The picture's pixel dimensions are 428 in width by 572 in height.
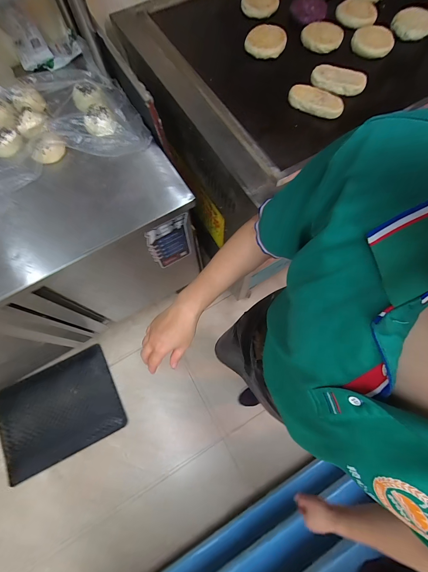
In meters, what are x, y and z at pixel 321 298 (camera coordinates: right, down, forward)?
(0.101, 0.012, 0.245)

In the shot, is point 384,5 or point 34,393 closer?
point 384,5

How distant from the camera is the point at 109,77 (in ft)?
2.77

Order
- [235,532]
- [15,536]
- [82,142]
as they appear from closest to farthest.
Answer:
1. [82,142]
2. [235,532]
3. [15,536]

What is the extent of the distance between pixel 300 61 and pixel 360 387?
0.91 metres

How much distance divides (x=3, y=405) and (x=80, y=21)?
5.395 feet

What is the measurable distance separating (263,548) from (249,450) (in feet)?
1.38

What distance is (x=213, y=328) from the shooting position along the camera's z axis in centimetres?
148.7

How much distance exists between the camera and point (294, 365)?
0.29 metres

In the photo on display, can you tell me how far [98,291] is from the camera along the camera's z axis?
3.131 feet

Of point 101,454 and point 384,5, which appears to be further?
point 101,454

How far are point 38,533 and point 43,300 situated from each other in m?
1.15

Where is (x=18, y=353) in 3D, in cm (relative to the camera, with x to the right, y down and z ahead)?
(-71.2, 24.3, 94.4)

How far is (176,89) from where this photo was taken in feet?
2.46

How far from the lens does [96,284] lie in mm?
908

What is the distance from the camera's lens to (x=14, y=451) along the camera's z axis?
4.188 ft

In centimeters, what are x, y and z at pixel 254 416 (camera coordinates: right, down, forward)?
(20.6, 66.5, 132.6)

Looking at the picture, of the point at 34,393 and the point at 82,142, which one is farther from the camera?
the point at 34,393

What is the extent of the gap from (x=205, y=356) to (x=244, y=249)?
40.18 inches

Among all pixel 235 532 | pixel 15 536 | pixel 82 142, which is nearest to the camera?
pixel 82 142

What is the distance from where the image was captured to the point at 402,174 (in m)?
0.18

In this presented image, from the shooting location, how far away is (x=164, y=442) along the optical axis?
4.284 ft

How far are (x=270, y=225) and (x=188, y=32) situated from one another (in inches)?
32.00
